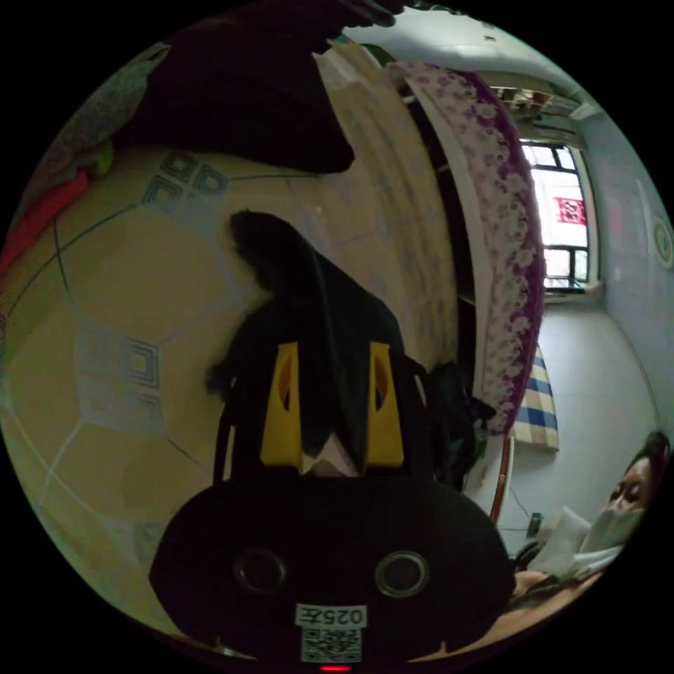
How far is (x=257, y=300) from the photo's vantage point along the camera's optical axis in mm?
214

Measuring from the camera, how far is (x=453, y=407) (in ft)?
2.965

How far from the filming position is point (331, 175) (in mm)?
310

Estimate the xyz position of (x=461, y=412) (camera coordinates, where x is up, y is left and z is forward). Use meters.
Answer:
(-0.369, -0.672, 0.937)

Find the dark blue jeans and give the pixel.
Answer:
[309, 295]

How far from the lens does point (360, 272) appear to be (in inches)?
15.44

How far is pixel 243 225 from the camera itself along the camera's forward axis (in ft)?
0.623

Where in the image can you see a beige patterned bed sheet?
(105, 337)

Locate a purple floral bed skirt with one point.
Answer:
[505, 232]

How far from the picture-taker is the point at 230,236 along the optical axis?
0.180 meters

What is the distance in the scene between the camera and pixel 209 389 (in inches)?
6.69

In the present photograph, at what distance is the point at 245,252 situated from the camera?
19.7 centimetres
